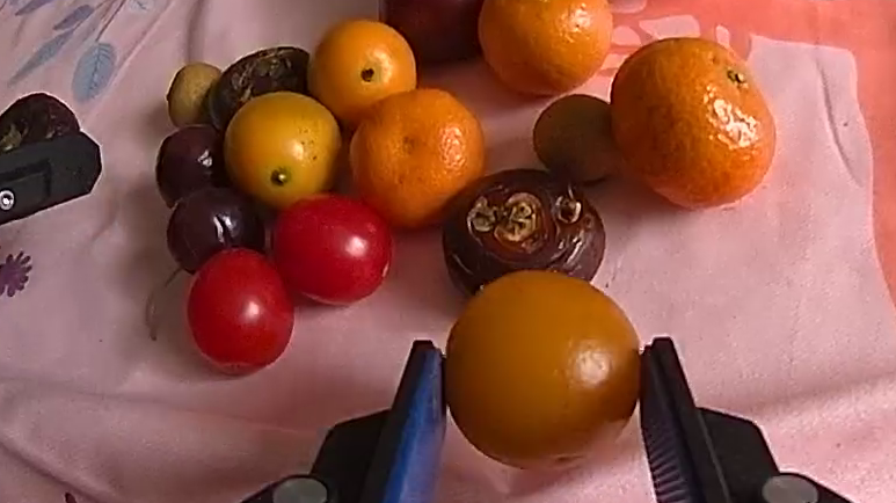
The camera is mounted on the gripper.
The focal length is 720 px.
With y pointing up, when moving the mouse from the small orange located at (547, 22) to the orange fruit located at (689, 117), is the vertical offset positive or negative? negative
If this picture were rotated 90 degrees counterclockwise, which of the small orange located at (547, 22) or the orange fruit located at (689, 117) would be further left? the small orange
If the orange fruit located at (689, 117) were moved slightly rightward in the frame, would it get farther from the small orange located at (547, 22) in the image? yes
If you stood in front of the camera looking at it, would the orange fruit located at (689, 117) be on your right? no
